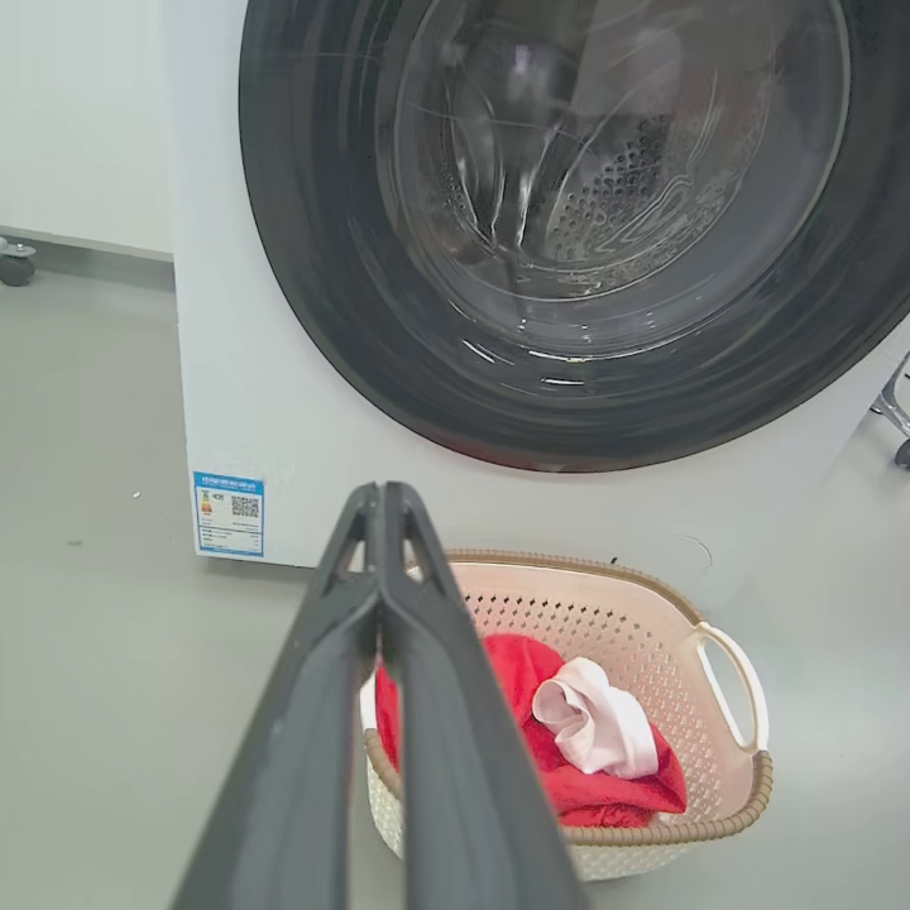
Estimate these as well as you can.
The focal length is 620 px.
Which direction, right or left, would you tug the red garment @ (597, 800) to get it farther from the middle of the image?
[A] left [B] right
B
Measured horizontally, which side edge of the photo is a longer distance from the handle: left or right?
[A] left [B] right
A
